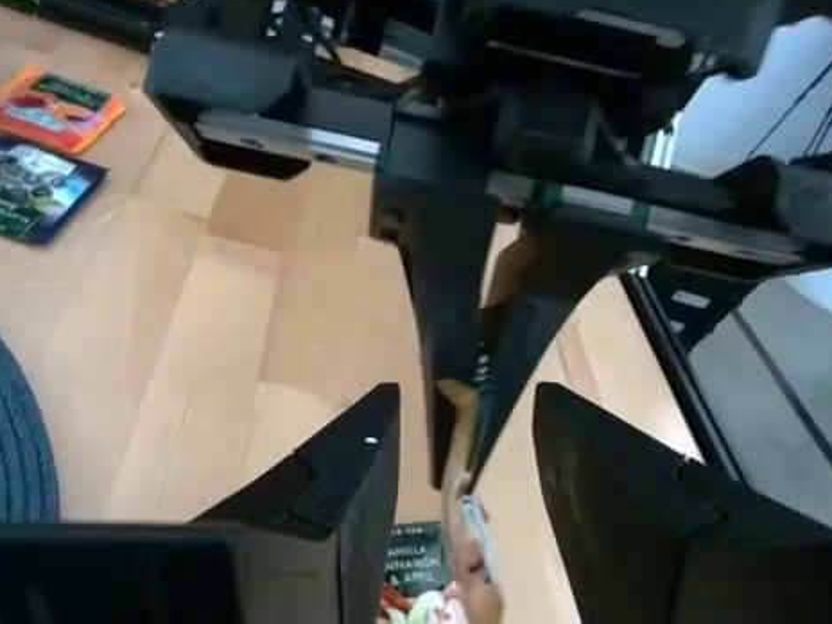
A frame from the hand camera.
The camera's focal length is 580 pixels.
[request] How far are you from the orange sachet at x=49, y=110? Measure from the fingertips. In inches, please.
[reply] 14.6 inches
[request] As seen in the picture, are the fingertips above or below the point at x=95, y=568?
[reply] above
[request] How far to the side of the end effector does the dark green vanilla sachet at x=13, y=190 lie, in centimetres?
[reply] 21.7 centimetres to the left
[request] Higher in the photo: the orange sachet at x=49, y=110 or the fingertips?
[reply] the orange sachet at x=49, y=110
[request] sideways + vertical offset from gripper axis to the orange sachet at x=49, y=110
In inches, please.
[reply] 9.2 inches to the left and 1.9 inches up
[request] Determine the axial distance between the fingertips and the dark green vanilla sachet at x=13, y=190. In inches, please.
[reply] 8.2 inches
